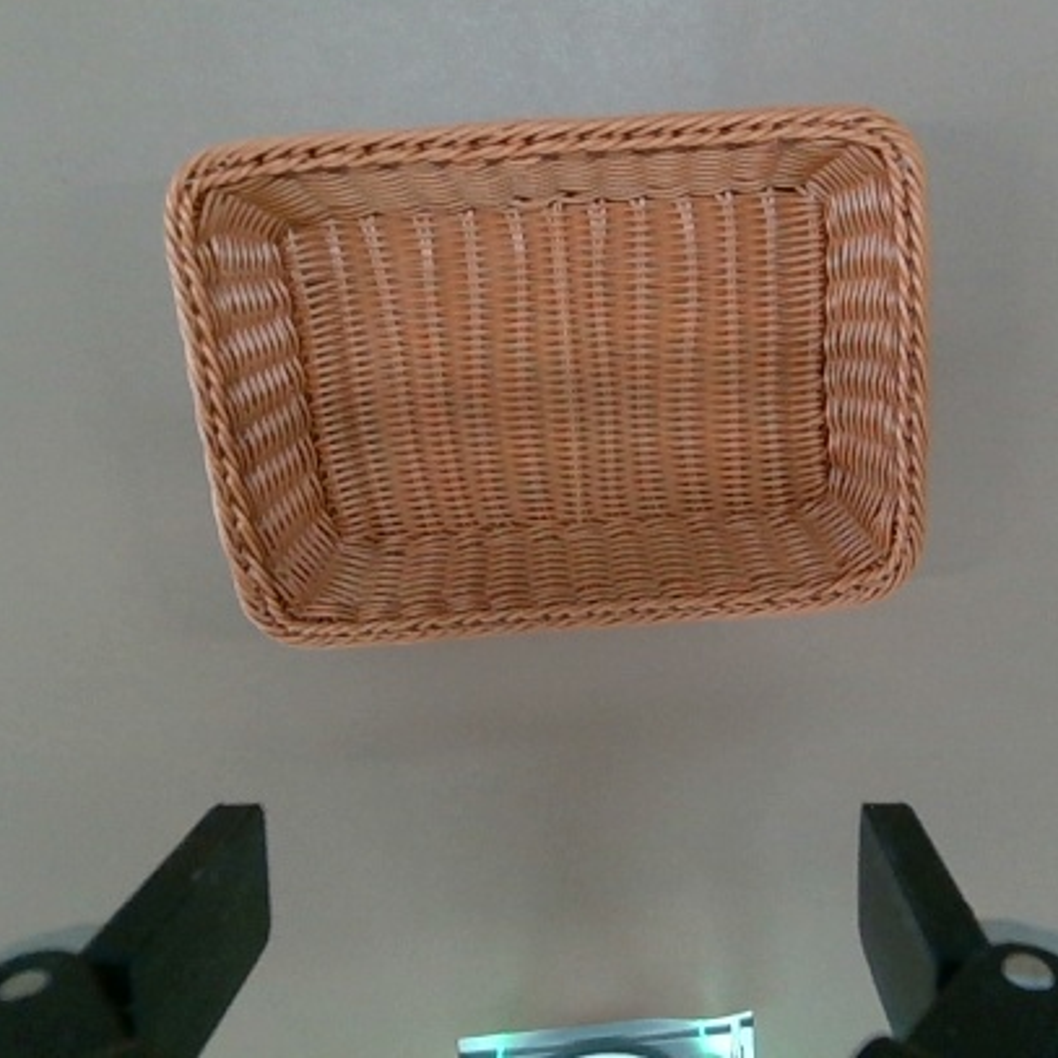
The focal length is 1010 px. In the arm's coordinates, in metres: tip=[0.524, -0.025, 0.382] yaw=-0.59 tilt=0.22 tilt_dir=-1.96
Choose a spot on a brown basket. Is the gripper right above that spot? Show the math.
Brown basket: at (531, 375)
Where the gripper would land: (575, 349)
Error right in the image ~ -0.024 m
Error up in the image ~ -0.013 m
Image right, in the arm's axes = (cos(yaw), sin(yaw)) = (cos(-0.59), sin(-0.59)) = (0.831, -0.556)
Image up, in the arm's axes = (-sin(yaw), cos(yaw)) = (0.556, 0.831)
Move = error right * image right + error up * image up = -0.024 * (0.831, -0.556) + (-0.013) * (0.556, 0.831) = (-0.027, 0.003) m
New position = tip + move = (0.524, -0.025) + (-0.027, 0.003) = (0.497, -0.022) m
Distance to move = sqrt((-0.027)**2 + 0.003**2) = 0.027 m
Lined up (within 0.02 m)? 0.027 >= 0.02, so no
